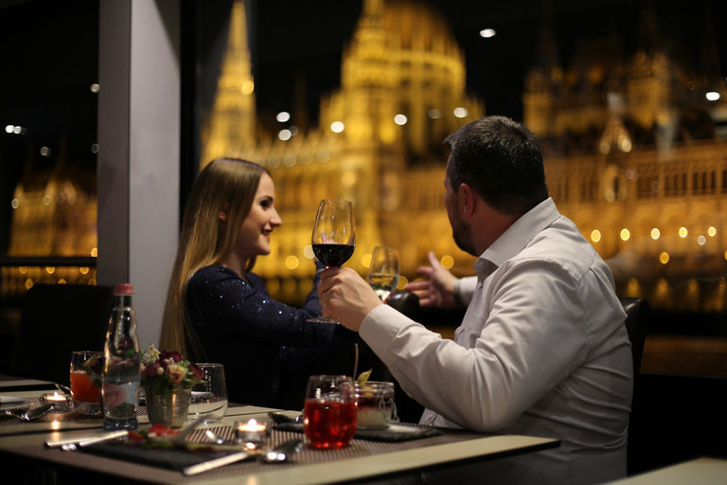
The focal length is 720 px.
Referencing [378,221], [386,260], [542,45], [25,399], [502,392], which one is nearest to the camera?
[502,392]

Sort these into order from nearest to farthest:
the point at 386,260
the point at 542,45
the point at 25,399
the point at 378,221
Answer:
the point at 25,399 < the point at 386,260 < the point at 542,45 < the point at 378,221

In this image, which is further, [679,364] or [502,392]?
[679,364]

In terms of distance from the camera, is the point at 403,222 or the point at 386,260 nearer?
the point at 386,260

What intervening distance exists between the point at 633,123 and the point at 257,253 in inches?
53.9

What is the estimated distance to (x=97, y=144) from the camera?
3500 mm

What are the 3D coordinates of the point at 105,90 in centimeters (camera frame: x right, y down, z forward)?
(-123, -72, 345)

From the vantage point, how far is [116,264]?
3.40m

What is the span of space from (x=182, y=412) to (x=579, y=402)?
0.81 m

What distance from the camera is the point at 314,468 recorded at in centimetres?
105

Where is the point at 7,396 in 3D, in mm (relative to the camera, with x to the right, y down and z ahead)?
(-885, 382, 1797)

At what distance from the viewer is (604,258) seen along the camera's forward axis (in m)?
2.49

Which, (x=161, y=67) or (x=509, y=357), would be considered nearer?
(x=509, y=357)

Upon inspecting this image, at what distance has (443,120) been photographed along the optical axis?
2.95 metres

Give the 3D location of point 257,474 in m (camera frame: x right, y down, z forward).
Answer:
(-0.15, 0.32, 1.01)

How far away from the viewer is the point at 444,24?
2.97 meters

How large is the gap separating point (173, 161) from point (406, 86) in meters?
1.25

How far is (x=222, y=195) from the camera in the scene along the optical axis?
98.4 inches

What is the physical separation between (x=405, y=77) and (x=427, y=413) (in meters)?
1.74

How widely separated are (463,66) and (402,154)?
1.49 feet

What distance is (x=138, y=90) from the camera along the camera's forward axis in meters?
3.41

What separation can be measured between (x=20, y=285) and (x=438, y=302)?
2892 mm

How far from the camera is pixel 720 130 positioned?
2.24 metres
